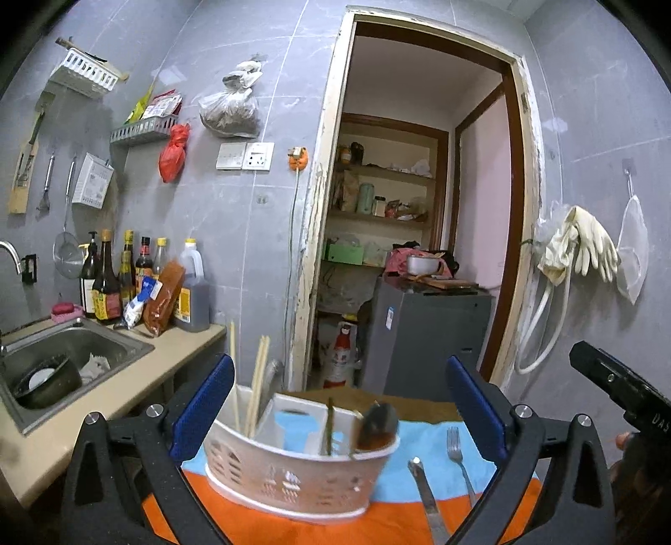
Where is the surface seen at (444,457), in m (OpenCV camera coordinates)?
(0.159, 0.259, 0.292)

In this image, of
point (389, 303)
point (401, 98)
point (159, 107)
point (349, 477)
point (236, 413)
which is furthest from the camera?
point (401, 98)

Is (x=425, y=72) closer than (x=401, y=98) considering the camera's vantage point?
Yes

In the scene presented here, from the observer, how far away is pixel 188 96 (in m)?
0.602

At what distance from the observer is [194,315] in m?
0.614

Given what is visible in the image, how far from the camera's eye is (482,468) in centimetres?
25.9

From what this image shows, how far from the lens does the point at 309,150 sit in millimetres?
642

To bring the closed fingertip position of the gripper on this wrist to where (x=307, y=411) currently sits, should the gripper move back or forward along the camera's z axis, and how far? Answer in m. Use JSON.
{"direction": "forward", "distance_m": 0.104}

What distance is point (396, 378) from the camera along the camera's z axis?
1112mm

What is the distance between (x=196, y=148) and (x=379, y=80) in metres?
1.657

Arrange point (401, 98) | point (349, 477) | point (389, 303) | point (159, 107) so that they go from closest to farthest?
1. point (349, 477)
2. point (159, 107)
3. point (389, 303)
4. point (401, 98)

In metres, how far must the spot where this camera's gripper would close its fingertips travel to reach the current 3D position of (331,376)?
1.656

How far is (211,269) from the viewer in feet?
2.266

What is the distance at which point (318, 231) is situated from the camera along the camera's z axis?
2.264 ft

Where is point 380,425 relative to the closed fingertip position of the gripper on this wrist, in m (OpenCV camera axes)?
(0.033, 0.073, 0.041)

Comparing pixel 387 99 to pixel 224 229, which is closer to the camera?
pixel 224 229

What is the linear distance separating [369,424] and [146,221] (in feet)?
2.896

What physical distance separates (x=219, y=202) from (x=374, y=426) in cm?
70.1

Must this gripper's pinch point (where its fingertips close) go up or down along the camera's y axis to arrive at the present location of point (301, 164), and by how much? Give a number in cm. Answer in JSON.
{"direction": "up", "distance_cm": 35.1}

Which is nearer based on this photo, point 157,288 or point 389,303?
point 157,288

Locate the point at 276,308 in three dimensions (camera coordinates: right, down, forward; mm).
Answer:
(-169, 73, 706)

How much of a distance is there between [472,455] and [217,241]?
776 millimetres

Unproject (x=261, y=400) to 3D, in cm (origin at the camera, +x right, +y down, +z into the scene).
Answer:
(-7.5, 11.6, 22.9)

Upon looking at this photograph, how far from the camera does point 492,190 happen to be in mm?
1167

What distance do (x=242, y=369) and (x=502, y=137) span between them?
159.9 cm

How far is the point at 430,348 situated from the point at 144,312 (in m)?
1.116

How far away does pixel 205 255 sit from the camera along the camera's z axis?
26.95 inches
